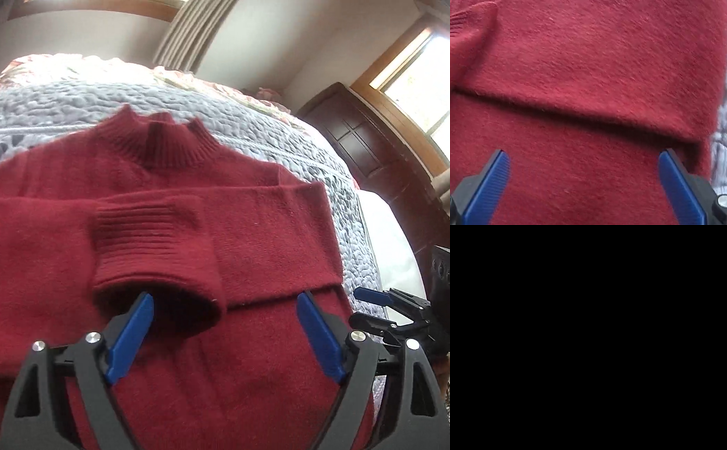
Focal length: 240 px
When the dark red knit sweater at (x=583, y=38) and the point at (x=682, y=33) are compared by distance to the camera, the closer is the point at (x=682, y=33).
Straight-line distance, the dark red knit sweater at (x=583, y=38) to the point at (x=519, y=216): 15.3 cm.
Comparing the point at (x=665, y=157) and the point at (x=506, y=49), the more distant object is the point at (x=506, y=49).
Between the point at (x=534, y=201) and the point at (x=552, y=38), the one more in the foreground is the point at (x=534, y=201).
